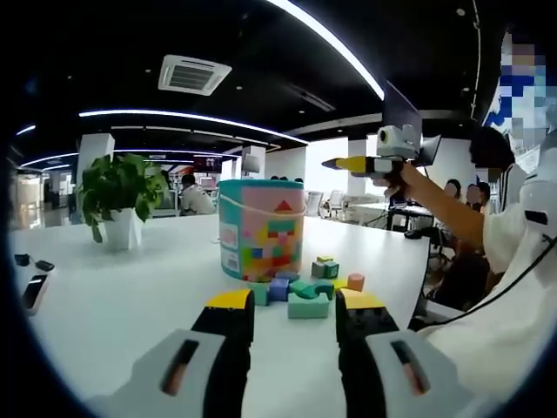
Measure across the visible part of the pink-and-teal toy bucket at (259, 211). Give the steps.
Real size ≈ 17.1 cm
Edges: (219, 230), (302, 230)
Size in pixels = 302 - 219 = 83 px
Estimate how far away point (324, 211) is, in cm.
462.2
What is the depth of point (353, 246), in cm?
60.4
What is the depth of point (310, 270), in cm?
41.8
